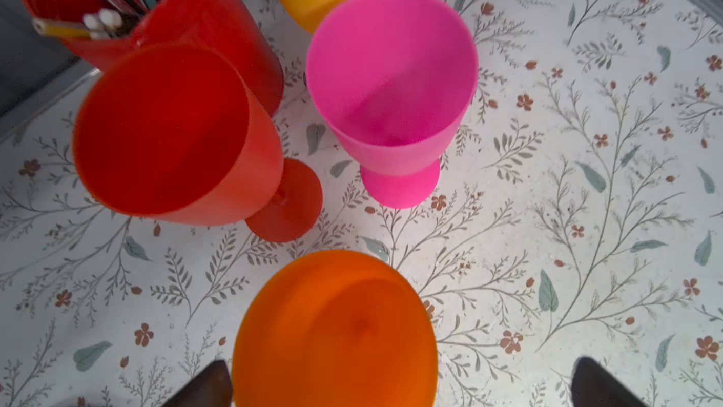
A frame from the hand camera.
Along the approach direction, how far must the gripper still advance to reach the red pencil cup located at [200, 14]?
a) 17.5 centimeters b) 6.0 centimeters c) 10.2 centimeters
a) 17.5 centimeters
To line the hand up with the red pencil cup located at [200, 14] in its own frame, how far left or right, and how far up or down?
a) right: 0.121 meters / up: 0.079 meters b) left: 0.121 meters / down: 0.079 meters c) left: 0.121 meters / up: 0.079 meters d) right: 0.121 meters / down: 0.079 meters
c) left: 0.121 meters / up: 0.079 meters
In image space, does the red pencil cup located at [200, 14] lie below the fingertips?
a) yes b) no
b) no
